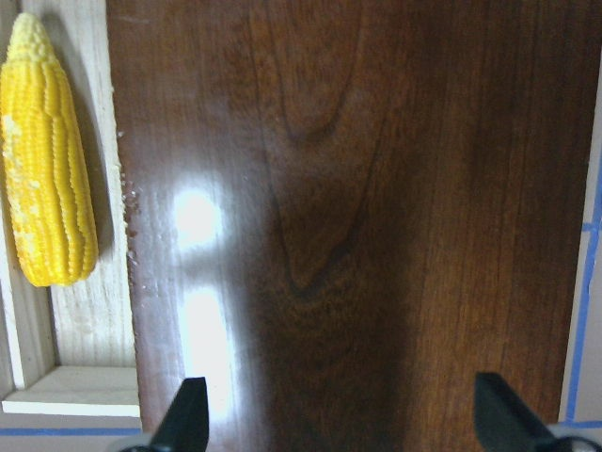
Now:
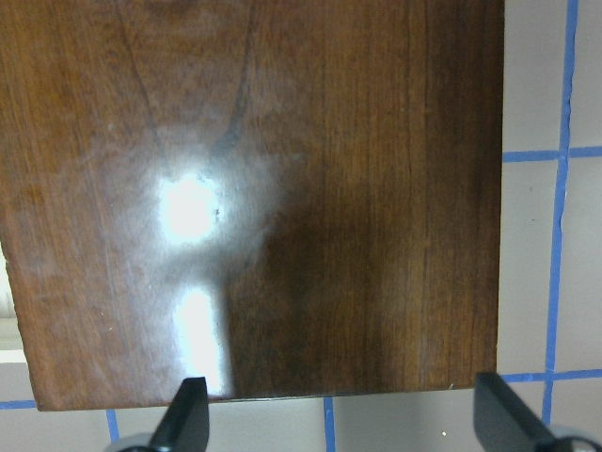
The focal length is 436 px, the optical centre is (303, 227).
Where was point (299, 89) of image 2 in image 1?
[412, 210]
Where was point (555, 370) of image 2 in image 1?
[574, 419]
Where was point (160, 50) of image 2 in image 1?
[297, 172]
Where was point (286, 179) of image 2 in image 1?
[393, 282]
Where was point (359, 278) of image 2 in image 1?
[447, 367]
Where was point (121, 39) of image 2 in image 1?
[264, 161]
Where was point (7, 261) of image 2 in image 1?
[140, 339]
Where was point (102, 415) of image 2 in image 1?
hidden
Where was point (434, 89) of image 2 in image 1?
[526, 216]
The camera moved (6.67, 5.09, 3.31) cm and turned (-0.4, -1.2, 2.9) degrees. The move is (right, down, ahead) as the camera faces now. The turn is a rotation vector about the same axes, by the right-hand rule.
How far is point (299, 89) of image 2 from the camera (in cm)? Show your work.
Same point in image 1: (412, 210)
Lens distortion: small
Corrected for the turn = (412, 210) rotated by (0.4, 1.2, -2.9) degrees = (421, 201)
Shift in x = 421 - 299 = 122 px
Pixels from centre = 421 - 303 = 118 px
Depth = (focal length · move right - pixels from centre · move ahead) / shift = (436 · 6.67 - 118 · 3.31) / 122 = (2908.12 - 390.58) / 122 = 2517.54 / 122 = 20.6 cm
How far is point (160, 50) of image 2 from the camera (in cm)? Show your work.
Same point in image 1: (297, 172)
Lens distortion: small
Corrected for the turn = (297, 172) rotated by (0.4, 1.2, -2.9) degrees = (303, 169)
Shift in x = 303 - 160 = 143 px
Pixels from centre = 303 - 303 = 0 px
Depth = (focal length · move right - pixels from centre · move ahead) / shift = (436 · 6.67 - 0 · 3.31) / 143 = (2908.12 - 0) / 143 = 2908.12 / 143 = 20.3 cm
